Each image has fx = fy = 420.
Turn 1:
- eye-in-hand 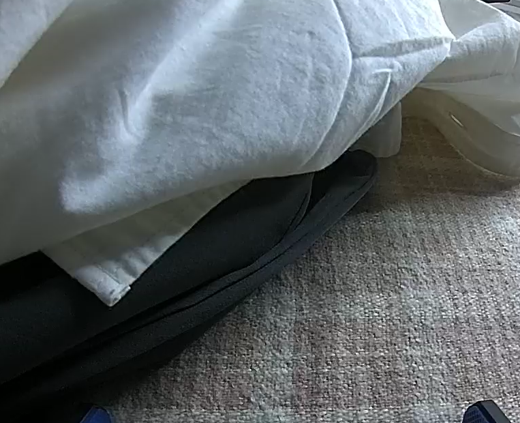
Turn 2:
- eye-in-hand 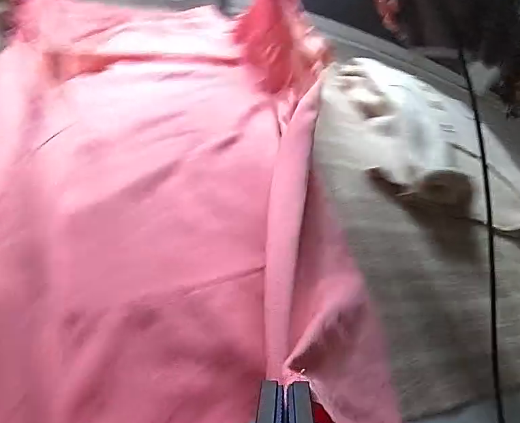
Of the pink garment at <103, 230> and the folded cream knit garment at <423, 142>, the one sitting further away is the folded cream knit garment.
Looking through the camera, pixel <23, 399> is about 0.145 m away.
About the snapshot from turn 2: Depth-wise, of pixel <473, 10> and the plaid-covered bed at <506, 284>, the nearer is pixel <473, 10>.
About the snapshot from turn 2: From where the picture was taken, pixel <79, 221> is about 0.229 m away.
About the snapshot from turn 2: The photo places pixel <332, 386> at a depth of 0.194 m.
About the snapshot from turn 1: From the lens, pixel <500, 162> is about 0.177 m away.
